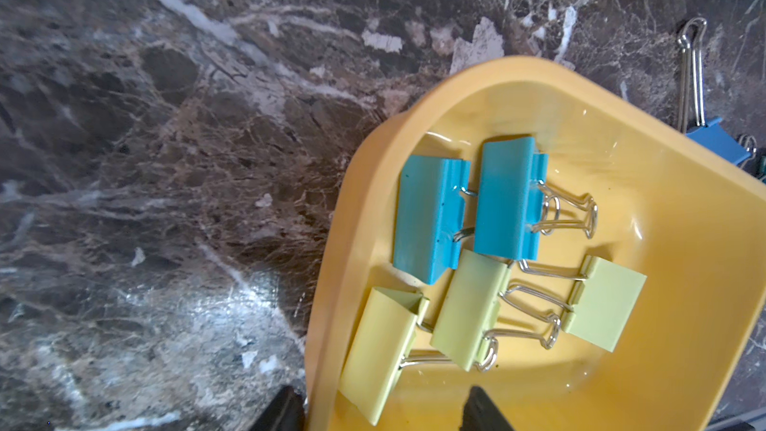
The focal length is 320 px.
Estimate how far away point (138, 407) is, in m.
0.132
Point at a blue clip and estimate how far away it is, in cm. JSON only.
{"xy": [436, 178], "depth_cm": 13.6}
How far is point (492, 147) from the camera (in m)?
0.149
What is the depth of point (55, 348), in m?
0.117
